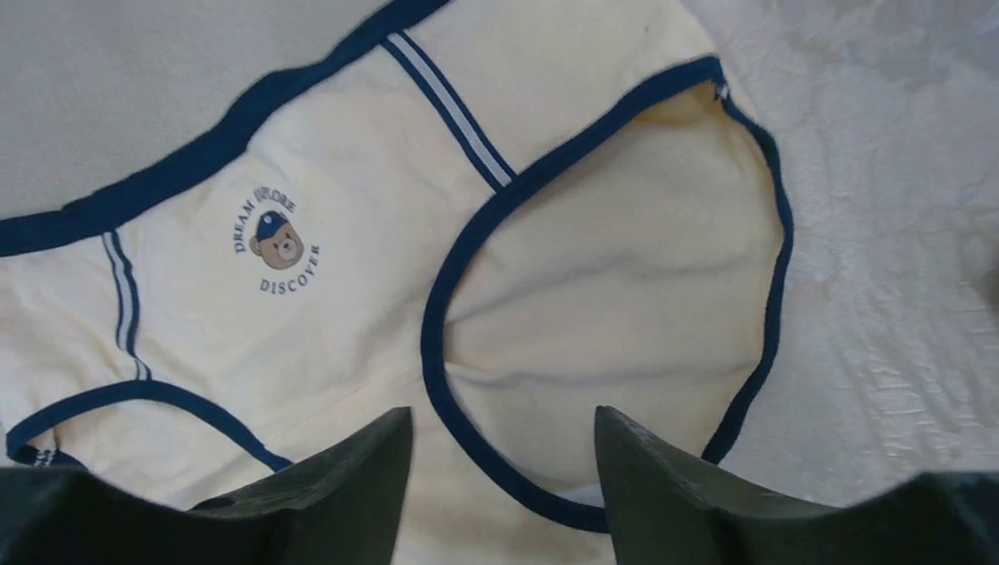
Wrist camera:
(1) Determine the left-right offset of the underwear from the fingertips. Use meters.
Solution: left 0.013
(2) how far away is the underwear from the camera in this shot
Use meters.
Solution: 0.180
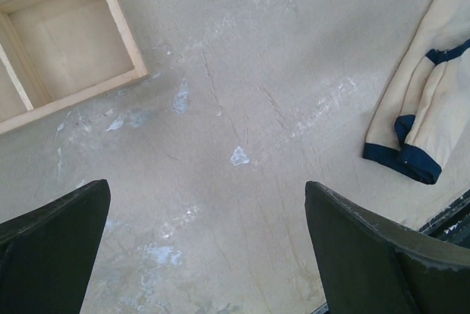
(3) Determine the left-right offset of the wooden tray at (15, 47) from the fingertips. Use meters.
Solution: left 0.136
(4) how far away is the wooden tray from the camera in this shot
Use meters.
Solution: 0.226
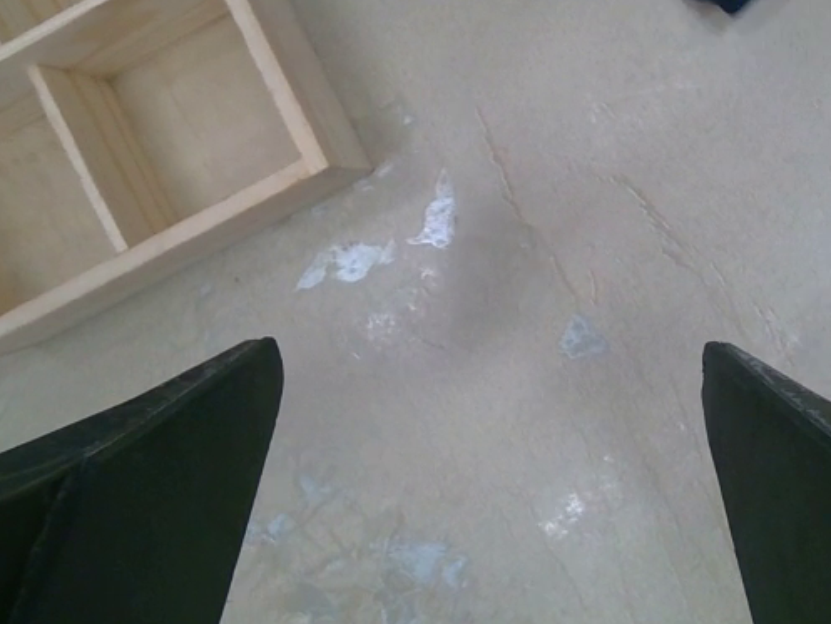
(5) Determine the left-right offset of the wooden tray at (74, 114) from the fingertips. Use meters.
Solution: left 0.148
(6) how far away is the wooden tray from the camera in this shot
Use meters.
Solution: 0.247
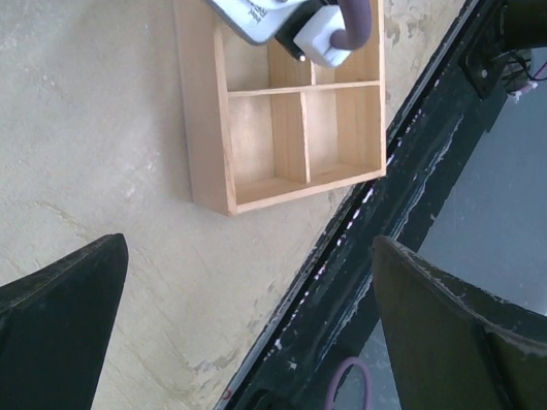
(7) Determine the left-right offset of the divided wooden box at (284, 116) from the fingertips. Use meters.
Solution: right 0.019
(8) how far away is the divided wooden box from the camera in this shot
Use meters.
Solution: 0.356
